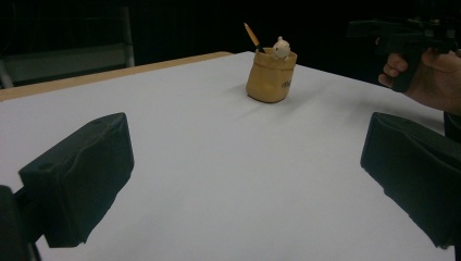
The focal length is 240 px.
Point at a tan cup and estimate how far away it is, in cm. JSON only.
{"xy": [271, 73], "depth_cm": 37.7}
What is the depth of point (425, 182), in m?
0.063
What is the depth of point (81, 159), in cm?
5.9
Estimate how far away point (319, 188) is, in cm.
23.4
